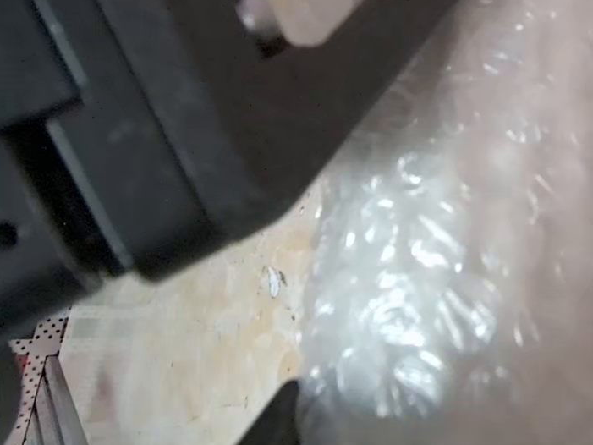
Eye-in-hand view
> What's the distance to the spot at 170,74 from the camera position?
0.069 m
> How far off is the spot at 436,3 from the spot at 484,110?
0.017 m
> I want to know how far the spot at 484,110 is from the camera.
0.080 m
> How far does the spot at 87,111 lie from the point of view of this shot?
0.071 m
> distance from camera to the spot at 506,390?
0.074 m
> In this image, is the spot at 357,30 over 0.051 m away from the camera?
yes
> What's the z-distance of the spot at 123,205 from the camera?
0.072 m
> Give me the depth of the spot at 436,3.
0.075 m
